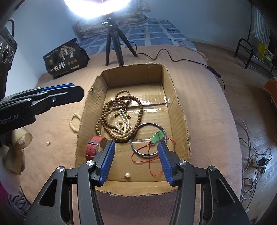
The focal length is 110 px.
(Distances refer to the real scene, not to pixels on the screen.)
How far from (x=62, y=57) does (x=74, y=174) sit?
1.738 feet

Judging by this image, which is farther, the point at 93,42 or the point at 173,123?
the point at 93,42

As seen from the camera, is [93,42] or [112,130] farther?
[93,42]

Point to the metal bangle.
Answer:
[138,152]

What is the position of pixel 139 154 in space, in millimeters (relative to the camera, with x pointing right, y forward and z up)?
(6, 187, -72)

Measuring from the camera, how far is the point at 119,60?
30.9 cm

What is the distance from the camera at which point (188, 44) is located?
0.440 metres

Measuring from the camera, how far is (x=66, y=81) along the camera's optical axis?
1.281ft

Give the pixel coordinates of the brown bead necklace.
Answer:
[105, 121]

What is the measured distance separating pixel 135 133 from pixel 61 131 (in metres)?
0.217

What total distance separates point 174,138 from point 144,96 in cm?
12.5

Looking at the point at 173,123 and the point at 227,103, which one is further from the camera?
the point at 227,103

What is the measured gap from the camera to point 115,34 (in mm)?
257

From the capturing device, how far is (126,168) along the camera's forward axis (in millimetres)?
180

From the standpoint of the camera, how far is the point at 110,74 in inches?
10.29

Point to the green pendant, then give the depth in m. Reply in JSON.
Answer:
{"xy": [156, 136], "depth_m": 0.200}

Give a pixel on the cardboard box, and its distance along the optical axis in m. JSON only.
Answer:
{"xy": [180, 110], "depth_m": 0.167}

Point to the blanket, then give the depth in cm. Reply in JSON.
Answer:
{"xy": [57, 156], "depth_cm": 21.5}

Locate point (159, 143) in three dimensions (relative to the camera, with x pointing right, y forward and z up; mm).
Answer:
(25, 110, -31)

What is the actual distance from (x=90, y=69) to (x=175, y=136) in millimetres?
415

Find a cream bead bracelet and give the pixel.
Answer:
(73, 123)

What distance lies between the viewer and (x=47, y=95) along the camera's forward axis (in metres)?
0.079

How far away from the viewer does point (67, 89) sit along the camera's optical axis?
0.096 metres
